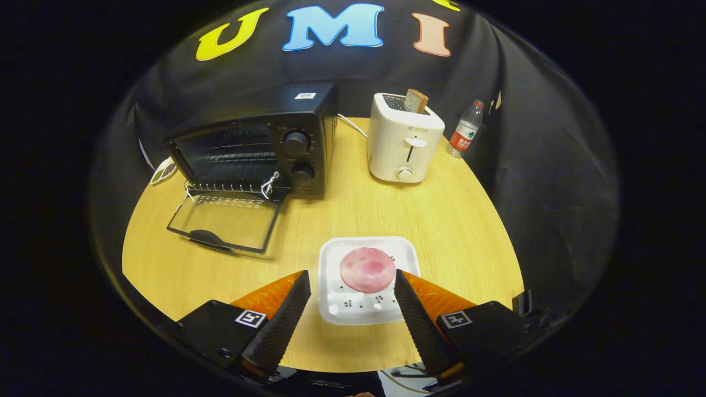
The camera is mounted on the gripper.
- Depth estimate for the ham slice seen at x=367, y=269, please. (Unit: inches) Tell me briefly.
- Around 10.3 inches.
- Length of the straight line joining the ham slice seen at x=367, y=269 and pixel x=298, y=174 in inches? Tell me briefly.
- Roughly 7.8 inches in a straight line.
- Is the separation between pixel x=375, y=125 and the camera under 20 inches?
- yes
